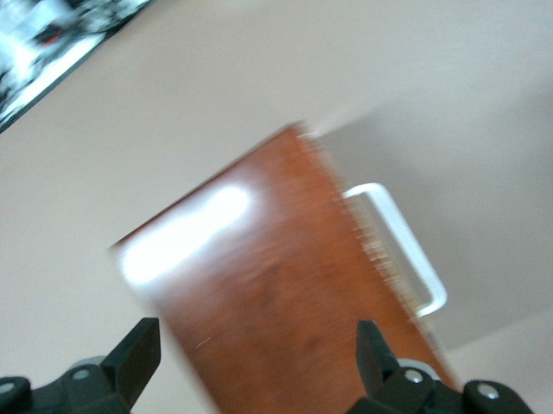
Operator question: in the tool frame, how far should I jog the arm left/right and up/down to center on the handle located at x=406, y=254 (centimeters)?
Right 21.1 centimeters, then down 3.8 centimeters

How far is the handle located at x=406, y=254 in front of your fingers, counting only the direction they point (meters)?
0.362 meters

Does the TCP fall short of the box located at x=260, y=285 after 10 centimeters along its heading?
Yes

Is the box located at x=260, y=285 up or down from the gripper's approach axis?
Down

